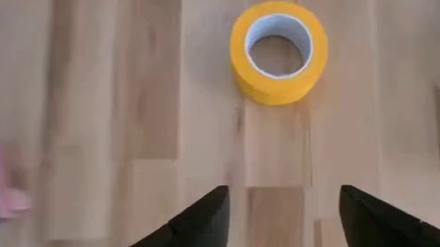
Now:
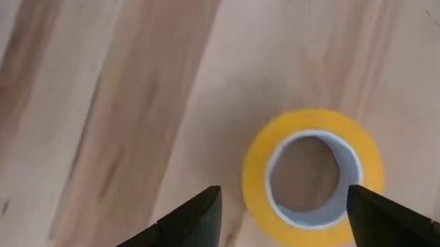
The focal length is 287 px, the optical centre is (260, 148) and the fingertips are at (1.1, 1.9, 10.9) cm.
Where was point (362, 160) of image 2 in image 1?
[308, 26]
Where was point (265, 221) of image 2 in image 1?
[259, 83]
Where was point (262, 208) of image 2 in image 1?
[252, 75]
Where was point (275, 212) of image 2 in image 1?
[261, 73]
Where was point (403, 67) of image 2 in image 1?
out of view
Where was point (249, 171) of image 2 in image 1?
[234, 53]
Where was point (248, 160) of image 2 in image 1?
[231, 44]
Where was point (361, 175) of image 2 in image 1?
[311, 40]
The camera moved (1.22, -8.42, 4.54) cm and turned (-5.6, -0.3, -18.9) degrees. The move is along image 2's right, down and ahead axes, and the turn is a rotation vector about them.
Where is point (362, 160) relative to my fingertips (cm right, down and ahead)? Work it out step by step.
In image 1: (308, 26)
Lens distortion: small
Corrected for the turn = (308, 26) rotated by (5.6, 0.3, 18.9) degrees = (355, 16)
Shift in y = 16 - 160 = -144 px
Pixels from centre = 16 - 148 = -132 px
Depth = (focal length * move down - pixels from centre * move ahead) / shift = (287 * (-8.42) - (-132) * 4.54) / (-144) = (-2416.54 - (-599.28)) / (-144) = -1817.26 / (-144) = 12.6 cm
Right of the camera = (x - centre x) * depth / focal length = (362 - 260) * 12.6 / 287 = 4.5 cm
Down from the camera = (y - centre y) * depth / focal length = (160 - 148) * 12.6 / 287 = 0.5 cm
From the fingertips = (right, down, depth) - fingertips = (4.5, 0.5, 12.6) - (1.1, 1.9, 10.9) = (3.4, -1.4, 1.7) cm
Would the fingertips close on that exact spot? no
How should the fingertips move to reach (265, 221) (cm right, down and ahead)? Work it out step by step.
In image 1: (259, 83)
Lens distortion: small
Corrected for the turn = (259, 83) rotated by (5.6, 0.3, 18.9) degrees = (287, 57)
Shift in y = 57 - 221 = -164 px
Pixels from centre = 57 - 148 = -91 px
Depth = (focal length * move down - pixels from centre * move ahead) / shift = (287 * (-8.42) - (-91) * 4.54) / (-164) = (-2416.54 - (-413.14)) / (-164) = -2003.4 / (-164) = 12.2 cm
Right of the camera = (x - centre x) * depth / focal length = (265 - 260) * 12.2 / 287 = 0.2 cm
Down from the camera = (y - centre y) * depth / focal length = (221 - 148) * 12.2 / 287 = 3.1 cm
From the fingertips = (right, down, depth) - fingertips = (0.2, 3.1, 12.2) - (1.1, 1.9, 10.9) = (-0.9, 1.2, 1.3) cm
Would the fingertips close on that exact spot? maybe
